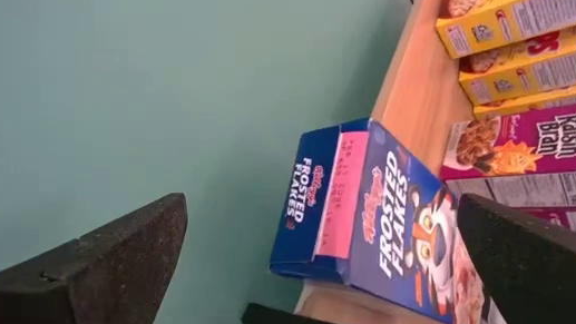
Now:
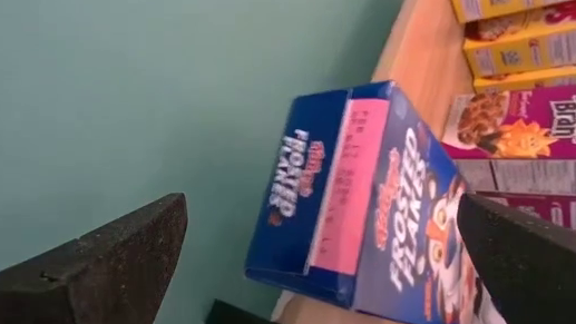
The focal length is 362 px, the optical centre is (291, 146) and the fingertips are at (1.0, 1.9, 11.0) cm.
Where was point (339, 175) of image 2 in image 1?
[334, 188]
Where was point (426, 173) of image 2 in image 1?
[408, 186]
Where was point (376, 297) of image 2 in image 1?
[367, 277]
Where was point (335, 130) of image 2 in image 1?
[332, 157]
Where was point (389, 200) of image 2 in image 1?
[374, 206]
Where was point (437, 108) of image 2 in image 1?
[435, 135]
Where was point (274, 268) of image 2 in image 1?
[290, 260]
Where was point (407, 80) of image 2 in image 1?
[401, 112]
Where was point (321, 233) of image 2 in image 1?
[323, 231]
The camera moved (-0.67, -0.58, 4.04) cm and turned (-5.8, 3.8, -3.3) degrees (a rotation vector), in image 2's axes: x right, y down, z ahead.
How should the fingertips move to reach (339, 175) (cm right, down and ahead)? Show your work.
Match in image 1: (334, 188)
Lens distortion: small
Without the rotation = (334, 188) rotated by (5.8, -3.8, 3.3) degrees = (308, 153)
Parallax in x = 308 − 339 = -31 px
Pixels from centre = 308 − 291 = 17 px
Depth = (focal length × move right − pixels from centre × move ahead) ÷ parallax = (362 × (-0.67) − 17 × 4.04) ÷ (-31) = (-242.54 − 68.68) ÷ (-31) = -311.22 ÷ (-31) = 10.0 cm
Right of the camera = (x − centre x) × depth ÷ focal length = (339 − 291) × 10.0 ÷ 362 = 1.3 cm
Down from the camera = (y − centre y) × depth ÷ focal length = (175 − 146) × 10.0 ÷ 362 = 0.8 cm
From the fingertips = (right, down, depth) − fingertips = (1.3, 0.8, 10.0) − (1.0, 1.9, 11.0) = (0.3, -1.1, -1.0) cm
Would the fingertips close on that exact spot? maybe
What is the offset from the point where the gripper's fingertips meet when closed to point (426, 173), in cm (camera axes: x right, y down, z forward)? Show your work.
Match in image 1: (408, 186)
Lens distortion: small
Without the rotation = (408, 186) rotated by (5.8, -3.8, 3.3) degrees = (380, 155)
Parallax in x = 380 − 426 = -46 px
Pixels from centre = 380 − 291 = 89 px
Depth = (focal length × move right − pixels from centre × move ahead) ÷ parallax = (362 × (-0.67) − 89 × 4.04) ÷ (-46) = (-242.54 − 359.56) ÷ (-46) = -602.1 ÷ (-46) = 13.1 cm
Right of the camera = (x − centre x) × depth ÷ focal length = (426 − 291) × 13.1 ÷ 362 = 4.9 cm
Down from the camera = (y − centre y) × depth ÷ focal length = (173 − 146) × 13.1 ÷ 362 = 1.0 cm
From the fingertips = (right, down, depth) − fingertips = (4.9, 1.0, 13.1) − (1.0, 1.9, 11.0) = (3.9, -0.9, 2.1) cm
Would the fingertips close on that exact spot? no
